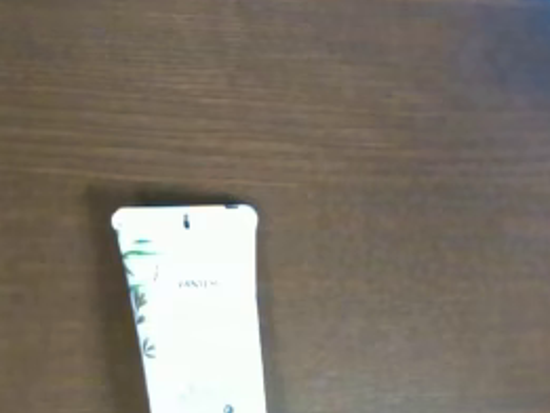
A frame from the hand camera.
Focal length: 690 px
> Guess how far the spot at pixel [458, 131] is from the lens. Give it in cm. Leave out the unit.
40.8
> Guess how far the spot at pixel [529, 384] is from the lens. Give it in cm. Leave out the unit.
40.2
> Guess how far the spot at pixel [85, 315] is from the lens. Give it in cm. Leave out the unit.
33.8
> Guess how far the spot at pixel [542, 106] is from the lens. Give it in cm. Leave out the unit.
42.5
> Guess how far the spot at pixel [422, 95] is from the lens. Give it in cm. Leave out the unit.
40.4
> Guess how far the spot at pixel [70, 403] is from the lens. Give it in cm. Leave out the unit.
33.0
